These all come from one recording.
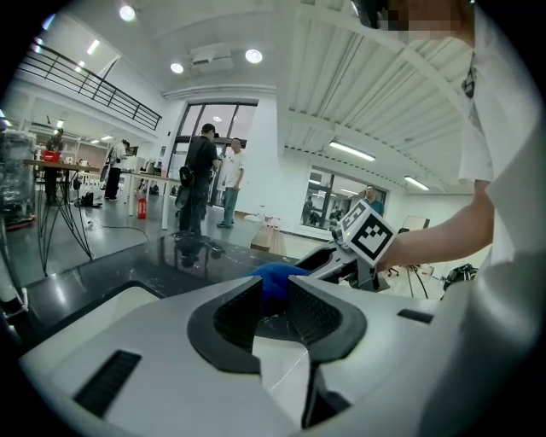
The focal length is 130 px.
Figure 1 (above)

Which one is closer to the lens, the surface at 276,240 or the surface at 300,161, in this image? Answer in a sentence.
In the comparison between the surface at 276,240 and the surface at 300,161, the closer to the camera is the surface at 276,240.

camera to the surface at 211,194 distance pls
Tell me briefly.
The surface at 211,194 is at a depth of 4.85 meters.

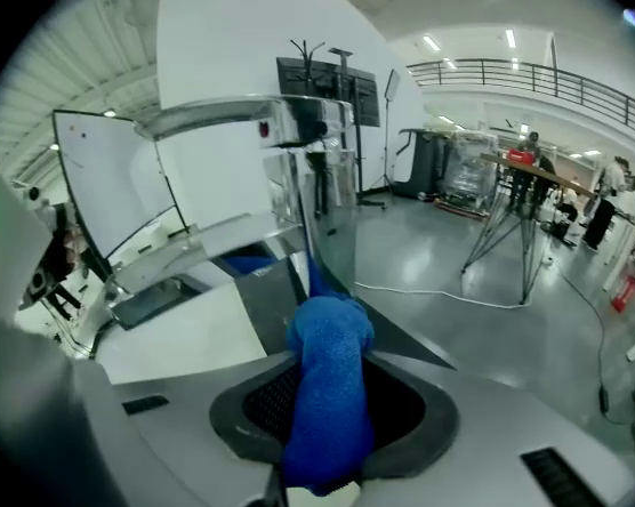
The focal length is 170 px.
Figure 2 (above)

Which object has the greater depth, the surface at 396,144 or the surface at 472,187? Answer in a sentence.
Checking the surface at 396,144 against the surface at 472,187, the farther from the camera turns out to be the surface at 396,144.

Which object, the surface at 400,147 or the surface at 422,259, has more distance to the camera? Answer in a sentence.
Given the surface at 400,147 and the surface at 422,259, the farther one from the lens is the surface at 400,147.

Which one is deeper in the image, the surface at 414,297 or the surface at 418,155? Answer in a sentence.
Of the two, the surface at 418,155 and the surface at 414,297, the farther is the surface at 418,155.

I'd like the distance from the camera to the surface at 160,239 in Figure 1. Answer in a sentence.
From the lens, the surface at 160,239 in Figure 1 is about 0.34 meters away.

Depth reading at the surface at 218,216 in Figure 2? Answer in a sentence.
The distance from the camera to the surface at 218,216 in Figure 2 is 0.82 meters.

